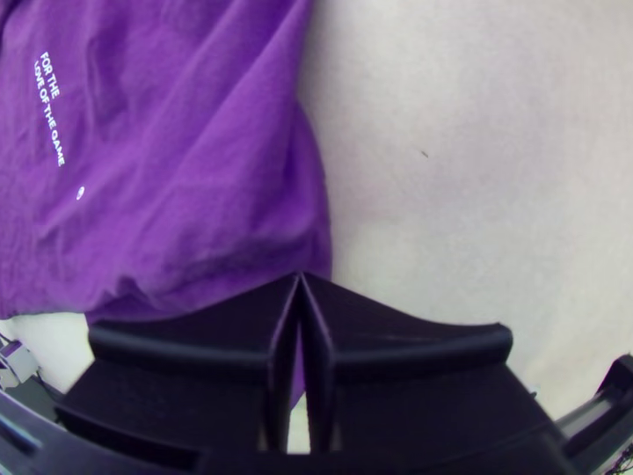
Assess if the point at (544, 282) is at a larger distance from the camera than the point at (149, 50).
Yes
Guess how far the point at (124, 218) is from the lens. (Unit: mm) Leave out the unit.
141
Tell which is farther away: the shirt seen at (169, 175) or the point at (349, 311).
shirt seen at (169, 175)
Where along the depth axis is the point at (238, 71), counting from the camera in mm? Leave out the unit.
109
What is the depth value of the point at (396, 295) in mm? Leave out the unit.
149
How far is the point at (98, 165) from where the picture was taken in mm? Leave out the unit.
136
